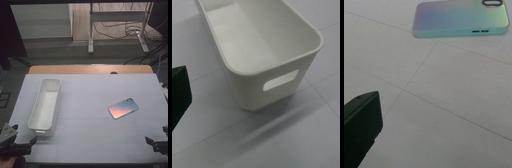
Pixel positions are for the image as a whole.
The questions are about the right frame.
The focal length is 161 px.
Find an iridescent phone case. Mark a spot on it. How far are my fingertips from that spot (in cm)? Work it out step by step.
Where the fingertips would meet: at (458, 97), depth ≈ 11.2 cm
Iridescent phone case: at (460, 18), depth ≈ 25.3 cm
Ahead = object depth - fingertip depth = 25.3 - 11.2 = 14.1 cm
Right of the fingertips ≈ 1.6 cm
Down from the fingertips ≈ -11.7 cm
Total distance = √(ahead² + right² + down²) = √(14.1² + 1.6² + (-11.7)²) = 18.4 cm
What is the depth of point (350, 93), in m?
0.215
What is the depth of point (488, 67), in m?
0.211
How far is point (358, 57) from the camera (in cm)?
24.4
